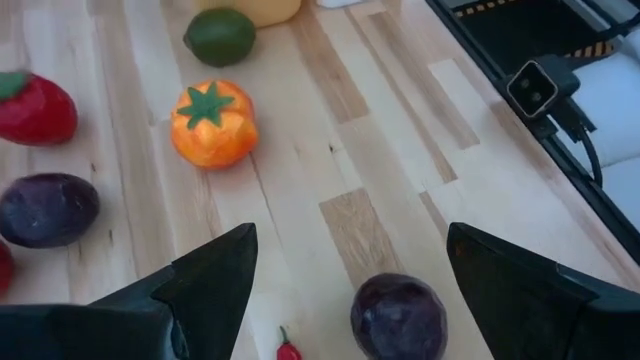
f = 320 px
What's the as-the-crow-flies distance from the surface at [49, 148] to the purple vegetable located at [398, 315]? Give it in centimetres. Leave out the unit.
36

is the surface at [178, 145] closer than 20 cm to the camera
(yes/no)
No.

